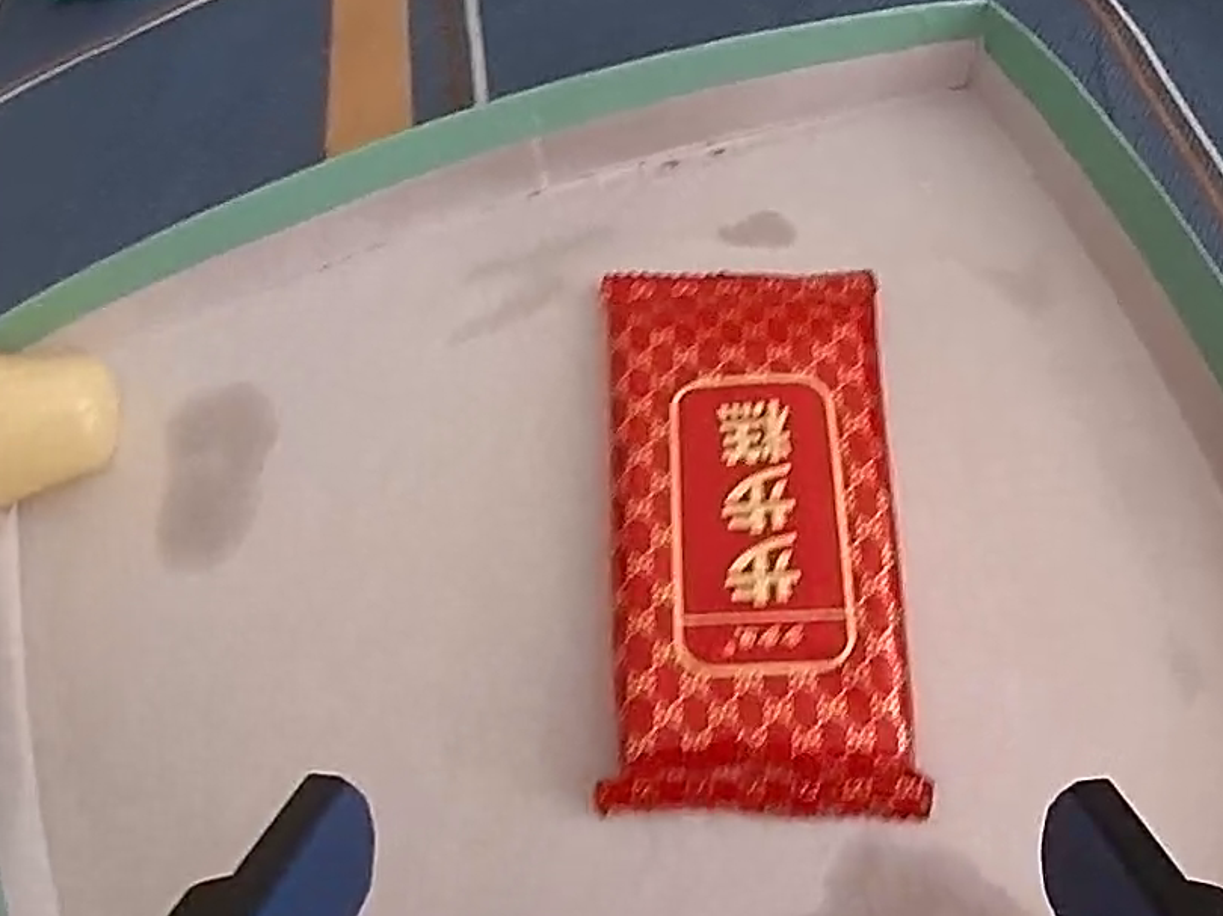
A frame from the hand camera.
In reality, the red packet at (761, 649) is 5.2 centimetres wide.
